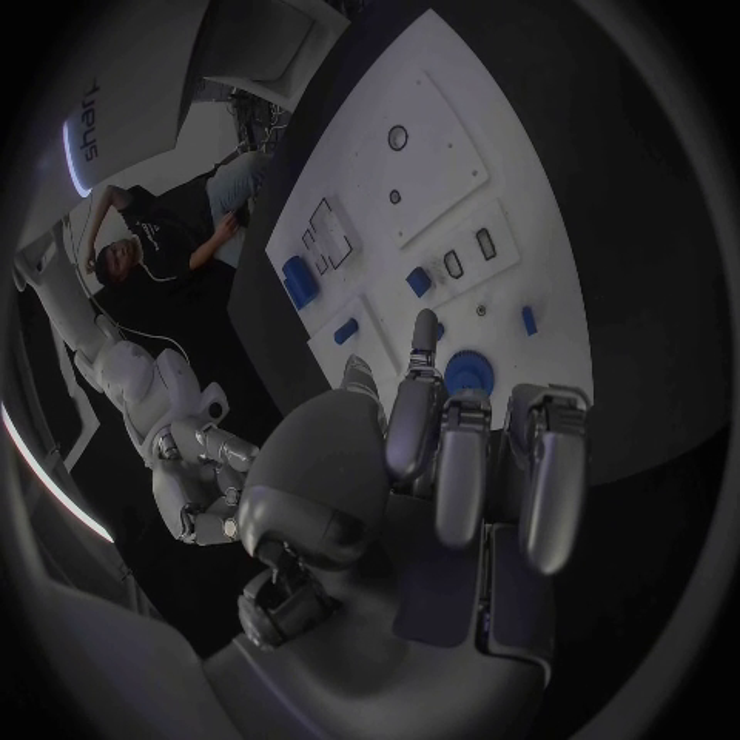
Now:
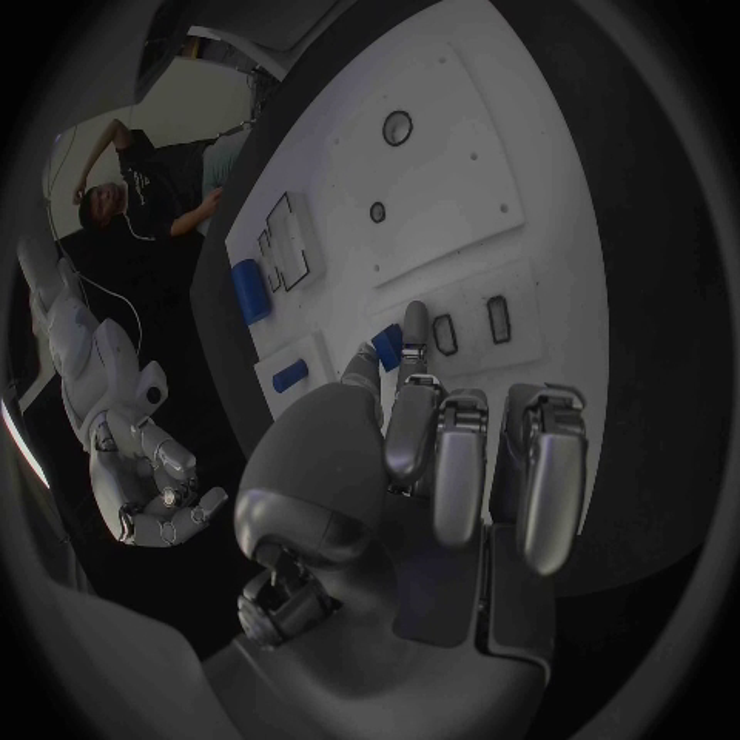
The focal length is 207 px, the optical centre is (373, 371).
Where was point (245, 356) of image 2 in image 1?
[296, 341]
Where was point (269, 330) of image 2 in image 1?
[317, 309]
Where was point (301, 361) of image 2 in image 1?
[351, 319]
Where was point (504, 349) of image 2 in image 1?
[493, 262]
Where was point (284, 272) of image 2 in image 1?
[330, 256]
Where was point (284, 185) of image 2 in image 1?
[319, 193]
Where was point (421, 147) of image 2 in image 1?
[415, 147]
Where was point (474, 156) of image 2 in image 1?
[450, 145]
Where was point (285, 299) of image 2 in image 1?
[331, 278]
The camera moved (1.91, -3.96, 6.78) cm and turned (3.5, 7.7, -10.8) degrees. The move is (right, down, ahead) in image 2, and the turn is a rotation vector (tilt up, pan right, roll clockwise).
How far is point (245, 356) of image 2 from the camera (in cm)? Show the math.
In image 1: (296, 341)
Lens distortion: too large to triangulate
Estimated depth ≈ 32.4 cm
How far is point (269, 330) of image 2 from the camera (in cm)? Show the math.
In image 1: (317, 309)
Lens distortion: too large to triangulate
Estimated depth ≈ 25.4 cm
